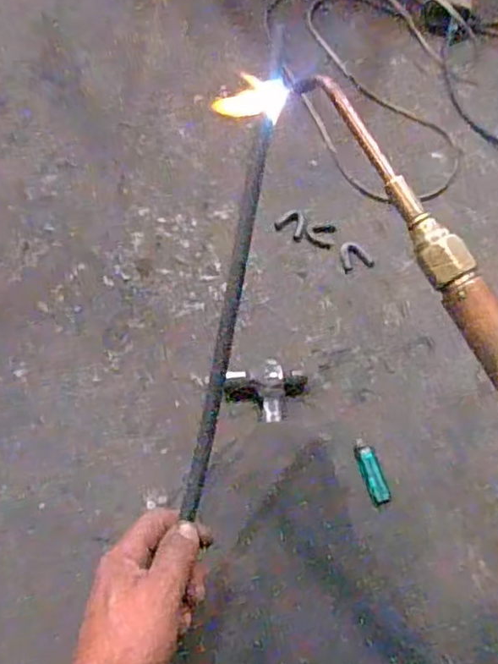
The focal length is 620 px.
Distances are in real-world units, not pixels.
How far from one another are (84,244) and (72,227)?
36mm

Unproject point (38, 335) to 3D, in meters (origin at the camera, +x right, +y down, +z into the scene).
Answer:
(-0.297, 0.004, 0.892)

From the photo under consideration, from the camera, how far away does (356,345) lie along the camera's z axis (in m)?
0.89

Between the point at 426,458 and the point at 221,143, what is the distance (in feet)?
1.93

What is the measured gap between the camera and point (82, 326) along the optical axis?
896 millimetres

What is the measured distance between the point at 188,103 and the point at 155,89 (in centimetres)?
6.9

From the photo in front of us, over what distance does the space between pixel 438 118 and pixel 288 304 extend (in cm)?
45.7

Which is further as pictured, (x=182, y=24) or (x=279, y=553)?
(x=182, y=24)

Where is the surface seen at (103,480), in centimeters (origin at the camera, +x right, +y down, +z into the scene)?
(-18.6, 19.0, 81.2)

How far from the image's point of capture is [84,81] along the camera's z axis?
1.08 metres

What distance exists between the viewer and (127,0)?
114.7 centimetres

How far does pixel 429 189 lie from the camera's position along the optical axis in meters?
1.00

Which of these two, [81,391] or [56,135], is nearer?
[81,391]

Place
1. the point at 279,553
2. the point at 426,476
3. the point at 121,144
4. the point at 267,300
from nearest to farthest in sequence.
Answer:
the point at 279,553 → the point at 426,476 → the point at 267,300 → the point at 121,144

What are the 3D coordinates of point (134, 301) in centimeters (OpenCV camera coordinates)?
(-16.6, -4.5, 91.7)

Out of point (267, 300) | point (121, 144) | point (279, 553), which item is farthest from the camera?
point (121, 144)

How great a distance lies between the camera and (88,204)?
977mm

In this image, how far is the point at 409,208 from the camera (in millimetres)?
354

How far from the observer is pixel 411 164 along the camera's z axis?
1009 millimetres

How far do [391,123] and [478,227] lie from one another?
231 mm

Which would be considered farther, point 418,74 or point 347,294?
point 418,74

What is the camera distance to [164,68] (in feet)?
3.59

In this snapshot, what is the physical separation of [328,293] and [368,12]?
0.58 meters
